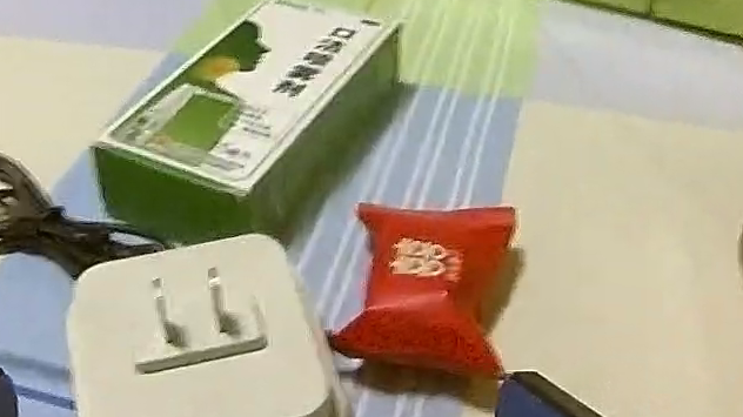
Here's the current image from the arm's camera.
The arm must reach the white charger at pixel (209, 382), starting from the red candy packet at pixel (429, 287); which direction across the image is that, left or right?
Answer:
Left.
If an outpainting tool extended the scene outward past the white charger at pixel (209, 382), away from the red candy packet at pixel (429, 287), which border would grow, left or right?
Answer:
Left.
